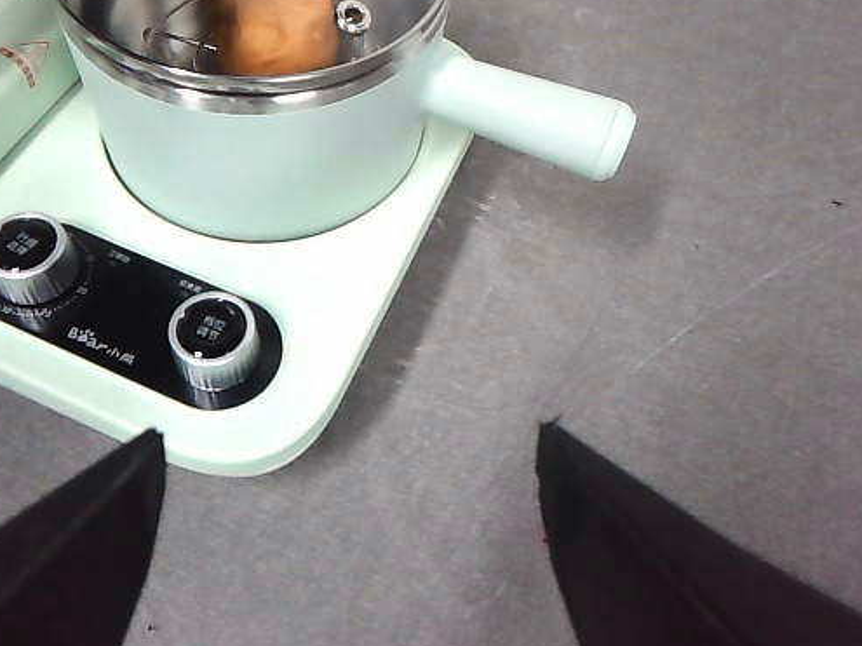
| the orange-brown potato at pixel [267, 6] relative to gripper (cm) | 3.3 left; 5.5 up; 21.9 forward |
